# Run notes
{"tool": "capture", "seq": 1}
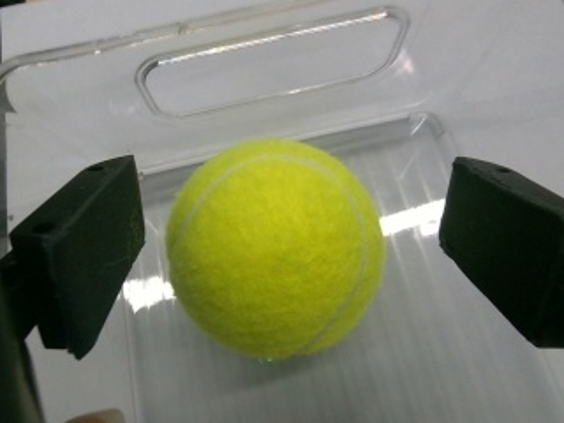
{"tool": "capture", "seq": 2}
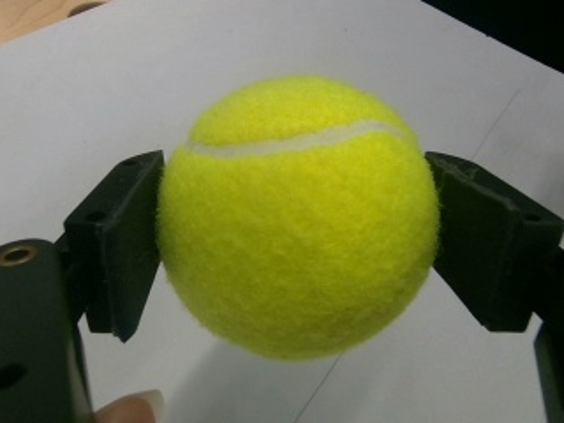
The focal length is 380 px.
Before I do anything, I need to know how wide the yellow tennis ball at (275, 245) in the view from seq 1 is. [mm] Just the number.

59

